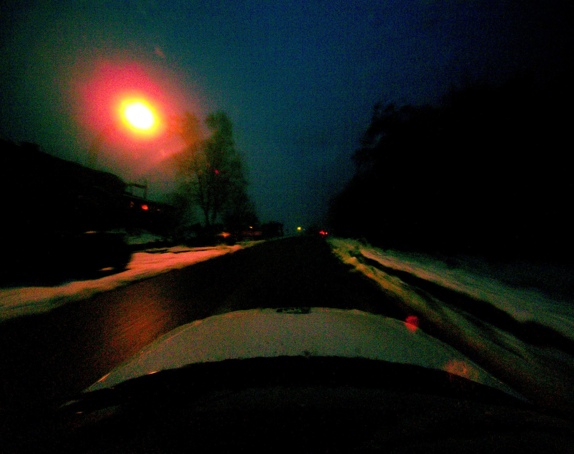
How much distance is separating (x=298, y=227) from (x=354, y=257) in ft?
179

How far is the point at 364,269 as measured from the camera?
700cm

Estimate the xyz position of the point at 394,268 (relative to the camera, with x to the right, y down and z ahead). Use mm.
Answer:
(3497, 1420, 7275)

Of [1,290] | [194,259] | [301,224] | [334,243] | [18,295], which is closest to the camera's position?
[18,295]

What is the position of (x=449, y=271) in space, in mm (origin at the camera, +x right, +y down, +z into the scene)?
(4489, 1268, 6087)

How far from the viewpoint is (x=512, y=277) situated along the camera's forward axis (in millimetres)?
6929

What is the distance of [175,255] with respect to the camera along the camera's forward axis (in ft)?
40.9

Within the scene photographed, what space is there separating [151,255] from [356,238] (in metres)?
17.3

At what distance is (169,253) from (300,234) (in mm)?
51156

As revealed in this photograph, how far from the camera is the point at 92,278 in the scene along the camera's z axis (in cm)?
634

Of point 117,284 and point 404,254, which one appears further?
point 404,254

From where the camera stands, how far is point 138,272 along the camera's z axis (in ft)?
23.4

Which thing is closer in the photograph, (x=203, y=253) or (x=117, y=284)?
(x=117, y=284)

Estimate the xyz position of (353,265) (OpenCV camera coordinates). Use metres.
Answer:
(2.39, 1.51, 8.22)

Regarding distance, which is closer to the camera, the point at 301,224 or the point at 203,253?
the point at 203,253

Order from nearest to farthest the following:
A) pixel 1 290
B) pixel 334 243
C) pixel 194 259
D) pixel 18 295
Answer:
pixel 18 295, pixel 1 290, pixel 194 259, pixel 334 243

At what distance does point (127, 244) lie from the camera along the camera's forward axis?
7.99m

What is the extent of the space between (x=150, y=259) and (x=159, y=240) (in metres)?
8.62

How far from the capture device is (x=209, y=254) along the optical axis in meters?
12.1

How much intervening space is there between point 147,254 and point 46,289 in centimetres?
879

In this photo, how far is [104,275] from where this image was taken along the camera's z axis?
6595 mm

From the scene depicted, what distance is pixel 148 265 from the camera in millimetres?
8553

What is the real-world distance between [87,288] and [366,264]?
26.3 ft
